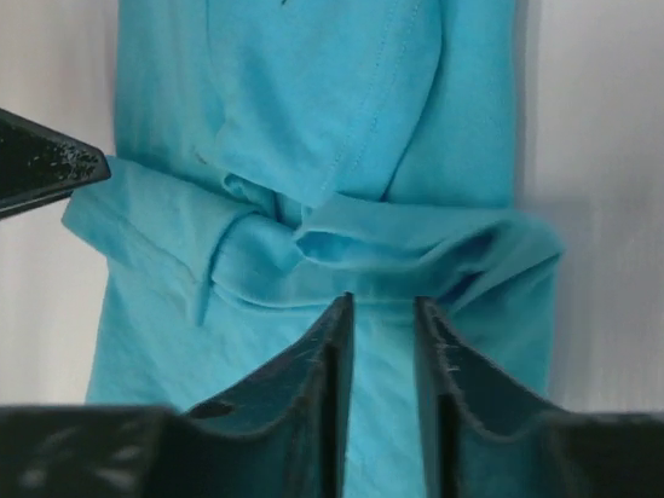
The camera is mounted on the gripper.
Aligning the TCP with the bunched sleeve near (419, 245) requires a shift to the right.
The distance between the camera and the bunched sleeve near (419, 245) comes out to 0.164 meters.
